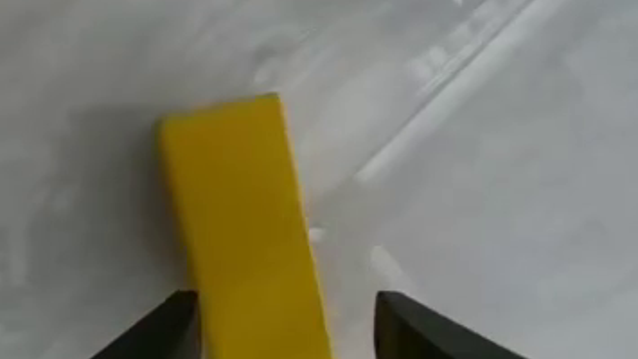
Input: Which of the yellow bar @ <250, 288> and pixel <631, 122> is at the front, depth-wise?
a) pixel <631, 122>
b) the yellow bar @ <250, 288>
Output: b) the yellow bar @ <250, 288>
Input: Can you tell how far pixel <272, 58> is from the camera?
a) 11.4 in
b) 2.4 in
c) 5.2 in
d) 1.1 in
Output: c) 5.2 in
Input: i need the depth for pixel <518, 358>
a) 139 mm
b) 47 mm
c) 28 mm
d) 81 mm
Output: d) 81 mm
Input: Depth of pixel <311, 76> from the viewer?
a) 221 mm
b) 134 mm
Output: b) 134 mm
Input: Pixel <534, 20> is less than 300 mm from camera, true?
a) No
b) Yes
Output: b) Yes
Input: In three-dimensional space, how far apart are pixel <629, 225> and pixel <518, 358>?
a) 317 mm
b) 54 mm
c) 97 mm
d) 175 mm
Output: c) 97 mm
